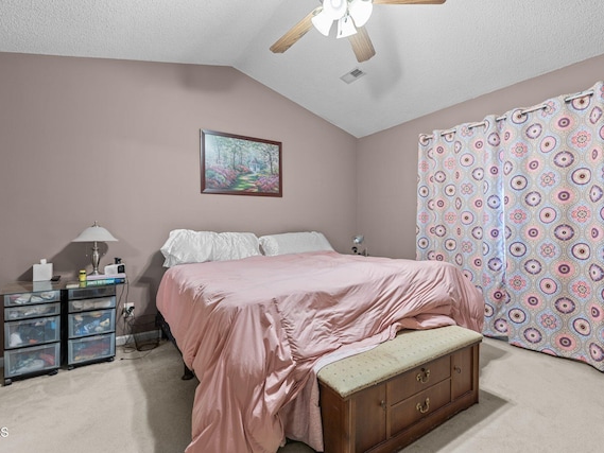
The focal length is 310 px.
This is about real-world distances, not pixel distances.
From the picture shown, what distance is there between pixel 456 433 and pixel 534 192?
2.09 metres

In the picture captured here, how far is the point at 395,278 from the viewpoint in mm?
1966

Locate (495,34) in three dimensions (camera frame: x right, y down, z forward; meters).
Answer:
(1.51, -1.50, 2.37)

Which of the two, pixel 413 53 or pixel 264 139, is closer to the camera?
pixel 413 53

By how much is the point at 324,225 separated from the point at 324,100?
159cm

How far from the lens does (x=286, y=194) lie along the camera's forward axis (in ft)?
12.7

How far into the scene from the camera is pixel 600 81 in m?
2.29

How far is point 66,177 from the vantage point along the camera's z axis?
2737 mm

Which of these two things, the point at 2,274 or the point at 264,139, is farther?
the point at 264,139

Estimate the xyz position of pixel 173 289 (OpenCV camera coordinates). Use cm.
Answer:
(-96, 47, 236)

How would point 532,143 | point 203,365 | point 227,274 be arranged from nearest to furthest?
point 203,365 → point 227,274 → point 532,143

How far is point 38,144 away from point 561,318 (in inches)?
178

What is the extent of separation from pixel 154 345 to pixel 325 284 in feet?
6.61

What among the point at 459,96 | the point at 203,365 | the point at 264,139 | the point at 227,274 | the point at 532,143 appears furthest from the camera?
the point at 264,139

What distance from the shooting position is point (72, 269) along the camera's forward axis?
275 cm

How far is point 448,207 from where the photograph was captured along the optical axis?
10.8 feet

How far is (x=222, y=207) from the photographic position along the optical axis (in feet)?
11.3

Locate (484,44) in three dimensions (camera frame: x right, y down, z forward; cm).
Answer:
(149, -149, 248)

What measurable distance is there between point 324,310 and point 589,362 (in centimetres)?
223

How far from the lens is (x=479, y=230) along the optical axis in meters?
3.03

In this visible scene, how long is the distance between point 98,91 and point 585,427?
423 centimetres

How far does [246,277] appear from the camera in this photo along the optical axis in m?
2.06
